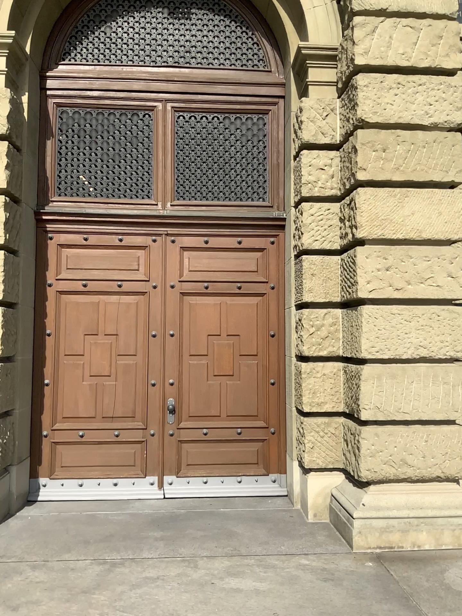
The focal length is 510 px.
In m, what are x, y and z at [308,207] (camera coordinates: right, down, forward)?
(0.75, -0.91, 4.94)

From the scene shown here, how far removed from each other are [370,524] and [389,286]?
1.93 meters

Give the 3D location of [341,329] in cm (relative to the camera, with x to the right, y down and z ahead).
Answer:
(100, 25, 459)

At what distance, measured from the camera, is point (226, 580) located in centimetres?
346

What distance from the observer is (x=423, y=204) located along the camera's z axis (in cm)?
439

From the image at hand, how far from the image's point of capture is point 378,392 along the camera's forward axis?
4.32 m

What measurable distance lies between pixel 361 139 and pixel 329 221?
2.51ft

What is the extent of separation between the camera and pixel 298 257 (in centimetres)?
497

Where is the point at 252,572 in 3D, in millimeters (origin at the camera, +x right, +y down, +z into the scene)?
(158, 1899, 3588)

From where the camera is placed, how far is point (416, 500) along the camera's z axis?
13.5 ft

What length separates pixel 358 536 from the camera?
4.00 meters

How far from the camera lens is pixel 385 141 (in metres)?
4.46

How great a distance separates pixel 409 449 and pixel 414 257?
1612 millimetres

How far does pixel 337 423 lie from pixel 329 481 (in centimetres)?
51

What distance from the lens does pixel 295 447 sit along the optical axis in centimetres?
498

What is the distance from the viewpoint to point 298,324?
4895 mm

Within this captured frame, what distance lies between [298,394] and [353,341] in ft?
2.60
